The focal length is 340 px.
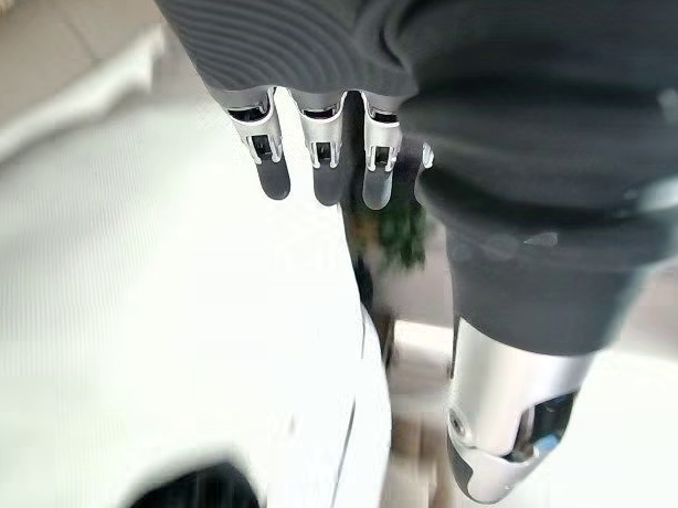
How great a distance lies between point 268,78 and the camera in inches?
3.16

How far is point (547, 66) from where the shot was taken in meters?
0.05

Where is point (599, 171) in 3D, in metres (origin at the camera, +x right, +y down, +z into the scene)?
(0.041, -0.013, 0.054)

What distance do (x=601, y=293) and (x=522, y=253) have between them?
0.056 ft

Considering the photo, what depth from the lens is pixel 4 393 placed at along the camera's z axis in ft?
0.66

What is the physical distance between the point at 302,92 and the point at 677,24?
6.7 cm

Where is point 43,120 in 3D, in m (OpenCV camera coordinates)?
(-0.297, -0.133, 0.352)

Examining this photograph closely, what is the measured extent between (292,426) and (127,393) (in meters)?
0.32

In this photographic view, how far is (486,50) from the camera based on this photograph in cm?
5.2

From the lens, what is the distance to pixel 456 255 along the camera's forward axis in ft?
0.25

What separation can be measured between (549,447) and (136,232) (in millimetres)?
308

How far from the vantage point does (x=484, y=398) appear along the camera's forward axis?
0.09 meters

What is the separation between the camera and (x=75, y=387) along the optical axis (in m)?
0.23

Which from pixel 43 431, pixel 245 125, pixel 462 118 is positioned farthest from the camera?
pixel 43 431

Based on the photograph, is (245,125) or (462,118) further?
(245,125)

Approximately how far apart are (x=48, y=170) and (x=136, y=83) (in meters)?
0.21

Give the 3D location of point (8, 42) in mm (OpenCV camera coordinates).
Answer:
(-326, -208, 342)

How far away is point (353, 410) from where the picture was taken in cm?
88.9

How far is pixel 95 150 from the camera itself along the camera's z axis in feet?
1.03

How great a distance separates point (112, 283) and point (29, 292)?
0.156 ft

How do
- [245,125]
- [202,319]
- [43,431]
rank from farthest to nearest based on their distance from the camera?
[202,319] > [43,431] > [245,125]

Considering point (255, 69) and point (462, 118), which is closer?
point (462, 118)

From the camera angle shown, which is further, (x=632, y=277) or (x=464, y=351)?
(x=464, y=351)
